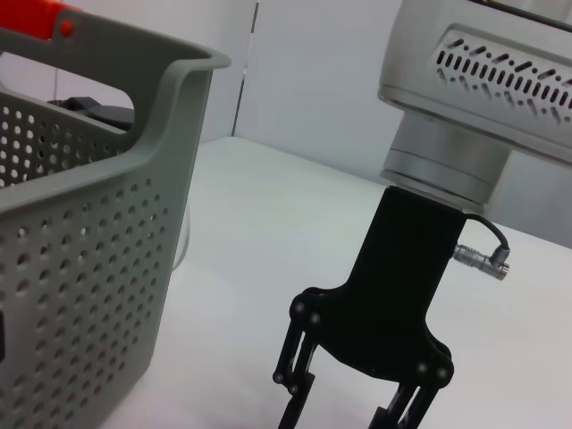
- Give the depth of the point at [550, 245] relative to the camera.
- about 28.2 in
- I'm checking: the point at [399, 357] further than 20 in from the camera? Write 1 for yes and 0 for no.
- 0
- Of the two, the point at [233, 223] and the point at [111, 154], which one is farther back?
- the point at [233, 223]
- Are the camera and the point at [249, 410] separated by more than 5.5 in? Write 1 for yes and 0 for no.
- 1
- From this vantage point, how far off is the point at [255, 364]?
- about 14.2 in
